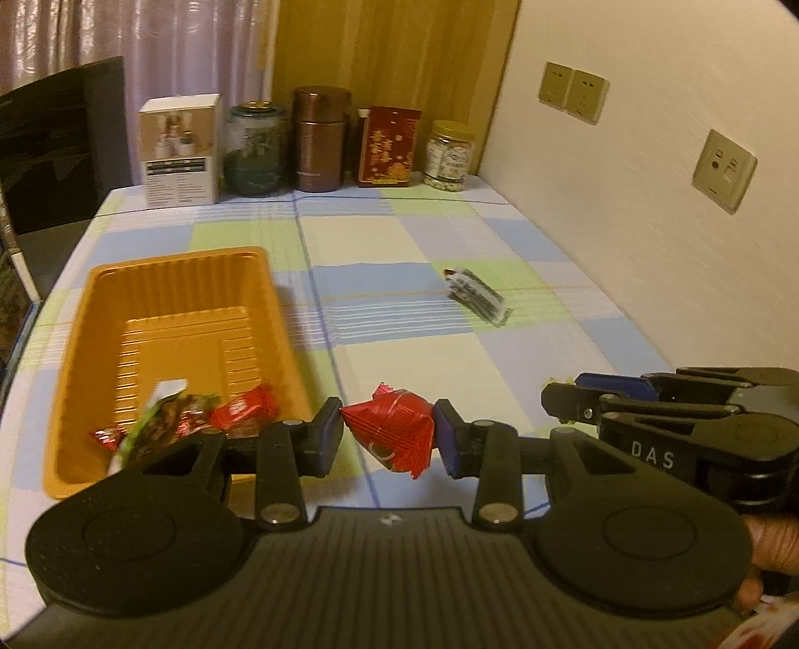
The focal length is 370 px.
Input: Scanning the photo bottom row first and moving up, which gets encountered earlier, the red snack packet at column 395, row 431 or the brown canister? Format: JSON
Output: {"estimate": "the red snack packet"}
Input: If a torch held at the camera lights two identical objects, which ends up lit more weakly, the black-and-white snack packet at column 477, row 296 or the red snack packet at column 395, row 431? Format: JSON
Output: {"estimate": "the black-and-white snack packet"}
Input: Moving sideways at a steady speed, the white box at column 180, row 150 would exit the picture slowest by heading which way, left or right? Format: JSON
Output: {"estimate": "right"}
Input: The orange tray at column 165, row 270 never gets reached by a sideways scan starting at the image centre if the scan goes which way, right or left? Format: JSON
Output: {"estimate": "right"}
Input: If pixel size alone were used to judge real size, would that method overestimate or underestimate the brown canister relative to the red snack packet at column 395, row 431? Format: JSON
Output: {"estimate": "underestimate"}
